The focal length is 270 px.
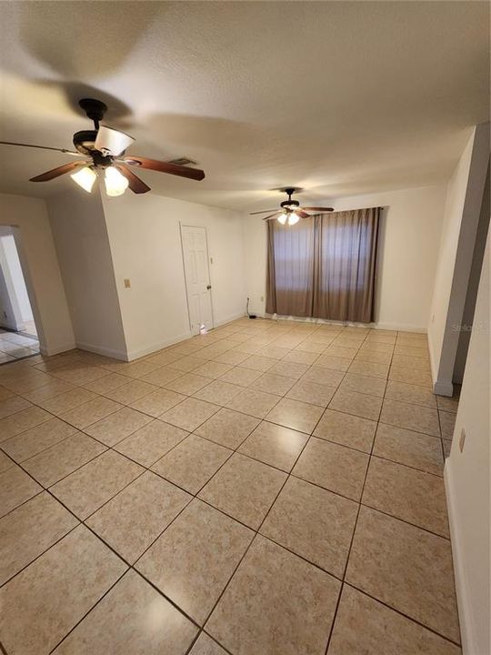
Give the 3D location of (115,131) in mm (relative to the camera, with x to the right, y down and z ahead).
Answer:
(-741, -1120, 1517)

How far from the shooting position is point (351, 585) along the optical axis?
4.12ft

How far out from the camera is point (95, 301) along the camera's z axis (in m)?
4.10

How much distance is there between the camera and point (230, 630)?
1118mm

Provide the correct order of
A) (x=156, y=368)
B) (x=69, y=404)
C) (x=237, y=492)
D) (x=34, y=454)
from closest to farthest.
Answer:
(x=237, y=492) → (x=34, y=454) → (x=69, y=404) → (x=156, y=368)

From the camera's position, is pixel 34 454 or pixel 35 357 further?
pixel 35 357

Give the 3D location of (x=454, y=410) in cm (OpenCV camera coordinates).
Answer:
(199, 79, 253)

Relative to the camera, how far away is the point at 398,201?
449 cm

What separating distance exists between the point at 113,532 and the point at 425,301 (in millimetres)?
5235

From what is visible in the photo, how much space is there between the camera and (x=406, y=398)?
274 cm

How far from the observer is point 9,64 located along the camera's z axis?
1313mm

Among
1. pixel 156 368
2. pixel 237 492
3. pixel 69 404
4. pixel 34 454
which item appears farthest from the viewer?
pixel 156 368

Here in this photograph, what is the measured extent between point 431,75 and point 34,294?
17.1ft

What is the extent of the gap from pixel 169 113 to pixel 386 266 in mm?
4293

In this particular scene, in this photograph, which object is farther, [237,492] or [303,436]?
[303,436]

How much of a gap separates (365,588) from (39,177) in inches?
132

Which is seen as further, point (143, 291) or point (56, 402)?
point (143, 291)

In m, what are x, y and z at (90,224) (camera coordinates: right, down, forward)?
(-2.15, -1.43, 3.67)

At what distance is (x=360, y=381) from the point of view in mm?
3135

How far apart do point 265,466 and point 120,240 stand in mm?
3401

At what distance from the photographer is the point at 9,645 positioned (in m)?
1.10

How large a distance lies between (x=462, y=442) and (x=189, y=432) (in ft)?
6.42

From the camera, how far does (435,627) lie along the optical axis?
1101mm
